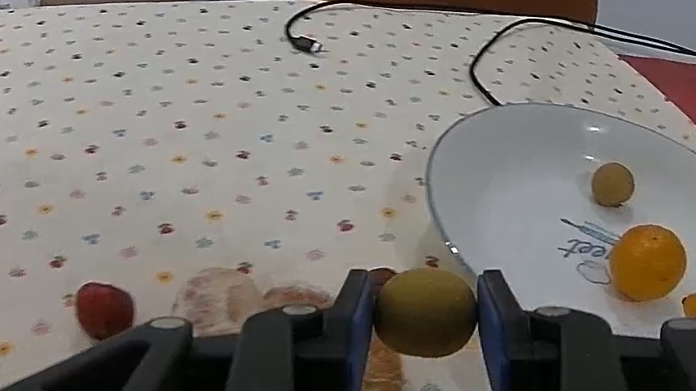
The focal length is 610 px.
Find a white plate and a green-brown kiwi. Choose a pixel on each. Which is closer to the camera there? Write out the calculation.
White plate: pixel (501, 160), depth ≈ 33.4 cm
Green-brown kiwi: pixel (424, 312), depth ≈ 13.0 cm
Depths: 13.0 < 33.4
Closer: green-brown kiwi
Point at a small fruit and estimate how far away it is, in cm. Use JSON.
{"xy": [613, 184], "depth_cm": 33.8}
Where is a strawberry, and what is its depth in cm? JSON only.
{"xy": [103, 309], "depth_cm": 19.6}
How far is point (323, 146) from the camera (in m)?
0.35
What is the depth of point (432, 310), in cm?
13.1
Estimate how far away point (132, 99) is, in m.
0.35
